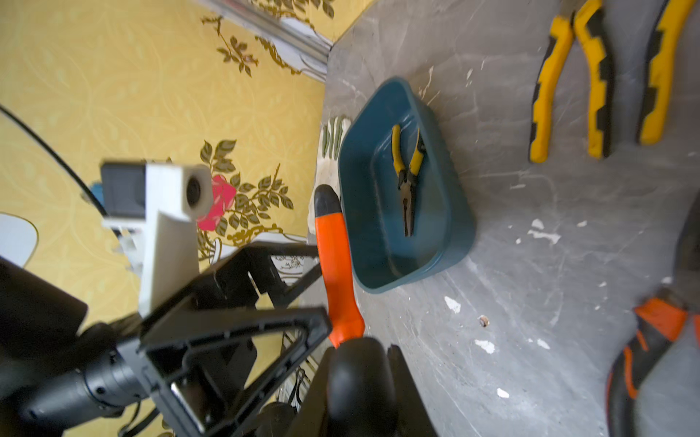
Give me the difference in range between the spot at <206, 47> and the spot at <453, 309>, the first being farther.
A. 20.8 cm
B. 29.4 cm
C. 10.4 cm
D. 14.7 cm
B.
Work out whether the spot at <573, 252> or the spot at <277, 323> is the more distant one.
A. the spot at <573, 252>
B. the spot at <277, 323>
A.
I'd like the distance from the camera to the spot at <85, 284>.
A. 46.7 cm
B. 23.2 cm
A.
Could you figure out which of the spot at <76, 380> and the spot at <591, 300> is farther away?
A. the spot at <76, 380>
B. the spot at <591, 300>
B.
